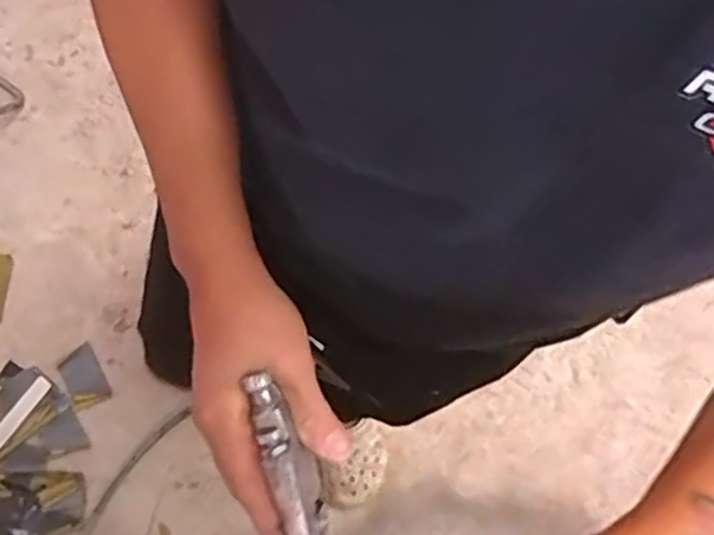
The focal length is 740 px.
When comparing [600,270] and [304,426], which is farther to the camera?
[304,426]

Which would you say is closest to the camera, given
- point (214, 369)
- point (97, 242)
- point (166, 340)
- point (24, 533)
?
point (214, 369)

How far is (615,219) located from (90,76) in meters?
1.375

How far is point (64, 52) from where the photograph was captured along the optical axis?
1.459 metres

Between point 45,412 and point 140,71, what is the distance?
1033 mm

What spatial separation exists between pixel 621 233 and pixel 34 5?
1581 mm

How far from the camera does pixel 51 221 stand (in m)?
1.378

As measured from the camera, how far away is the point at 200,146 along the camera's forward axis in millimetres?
384

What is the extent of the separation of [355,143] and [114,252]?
115.7cm

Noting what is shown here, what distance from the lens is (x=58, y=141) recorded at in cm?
142.2

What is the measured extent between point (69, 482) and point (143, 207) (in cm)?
51.3

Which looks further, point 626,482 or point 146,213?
point 146,213

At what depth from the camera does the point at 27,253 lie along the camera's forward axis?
1.358m

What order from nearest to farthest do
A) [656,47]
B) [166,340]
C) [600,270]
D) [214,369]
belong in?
[656,47] → [600,270] → [214,369] → [166,340]

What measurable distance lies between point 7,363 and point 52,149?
44.0 centimetres

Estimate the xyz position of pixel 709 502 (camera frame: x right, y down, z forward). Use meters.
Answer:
(0.132, 0.090, 0.312)

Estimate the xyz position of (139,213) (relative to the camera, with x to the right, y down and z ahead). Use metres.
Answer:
(-0.419, -0.103, 1.370)

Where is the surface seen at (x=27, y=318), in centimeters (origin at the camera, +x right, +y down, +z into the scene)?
(-61.4, 9.7, 130.8)

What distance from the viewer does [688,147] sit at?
0.232 meters

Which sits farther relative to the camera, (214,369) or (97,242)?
(97,242)

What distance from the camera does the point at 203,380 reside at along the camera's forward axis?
389 millimetres

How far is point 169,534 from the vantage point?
120.8cm

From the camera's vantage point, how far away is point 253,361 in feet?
1.279
